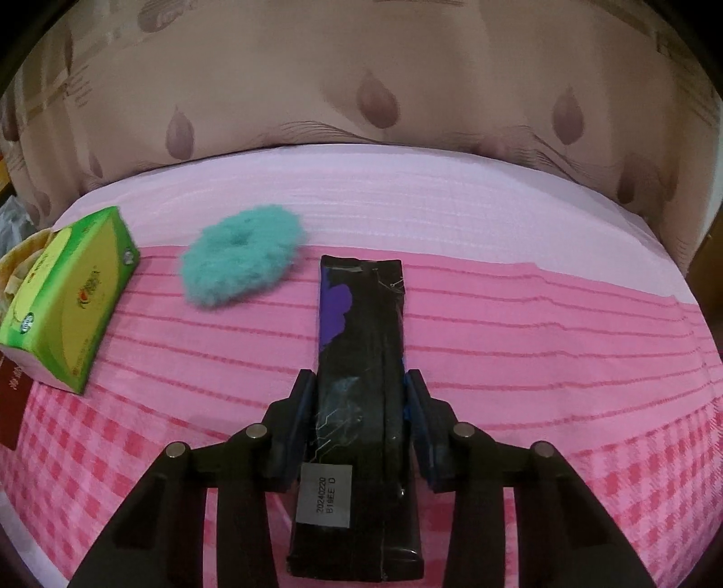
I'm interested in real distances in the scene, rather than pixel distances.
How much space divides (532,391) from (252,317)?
0.158 m

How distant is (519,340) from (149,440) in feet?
0.684

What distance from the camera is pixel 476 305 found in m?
0.155

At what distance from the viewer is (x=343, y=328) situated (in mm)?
124

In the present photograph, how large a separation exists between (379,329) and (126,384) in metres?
0.153

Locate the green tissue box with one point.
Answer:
[68,303]

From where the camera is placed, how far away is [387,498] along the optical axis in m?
0.071

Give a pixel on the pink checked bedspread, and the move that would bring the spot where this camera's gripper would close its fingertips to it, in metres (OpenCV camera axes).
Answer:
[542,362], offset (0.101, -0.005, 0.000)

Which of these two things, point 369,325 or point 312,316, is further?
point 312,316

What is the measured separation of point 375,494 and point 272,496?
0.049 m

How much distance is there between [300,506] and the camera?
0.068m

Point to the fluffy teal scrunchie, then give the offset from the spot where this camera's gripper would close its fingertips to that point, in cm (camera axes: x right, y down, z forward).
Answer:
[241, 262], offset (-7.0, -6.1, 2.0)

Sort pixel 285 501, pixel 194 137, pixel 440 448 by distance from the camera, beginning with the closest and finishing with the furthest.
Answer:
pixel 440 448 < pixel 285 501 < pixel 194 137

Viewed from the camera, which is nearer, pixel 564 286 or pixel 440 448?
pixel 440 448

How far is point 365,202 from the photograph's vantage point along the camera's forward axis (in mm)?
226

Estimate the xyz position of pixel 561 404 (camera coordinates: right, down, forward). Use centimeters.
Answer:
(10.6, 5.2, 11.3)

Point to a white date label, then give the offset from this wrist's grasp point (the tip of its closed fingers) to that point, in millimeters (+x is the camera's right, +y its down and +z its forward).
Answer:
(325, 495), offset (-12, 22, -58)

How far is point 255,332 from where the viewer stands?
14.4 cm

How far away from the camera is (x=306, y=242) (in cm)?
19.2

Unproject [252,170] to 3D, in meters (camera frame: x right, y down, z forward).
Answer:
(-0.126, -0.157, 0.280)

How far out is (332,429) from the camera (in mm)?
91
